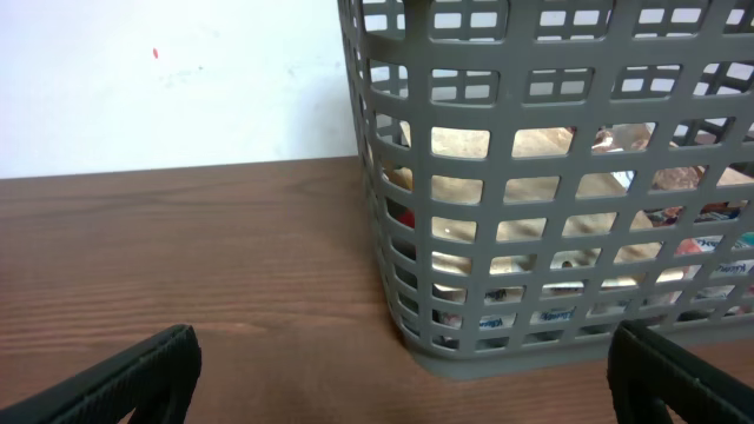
Would the basket at pixel (614, 70) remain out ahead of the end effector after it moves 4 cm forward? Write 1 for yes and 0 for no. 1
Relative to my fingertips, how far to the side is the basket at pixel (614, 70) (centimetres)? 8.9 cm right.
Find how much the basket at pixel (614, 70) is above or below the end effector axis, per the wrist camera. In centimetres, please. 5.8 cm up.
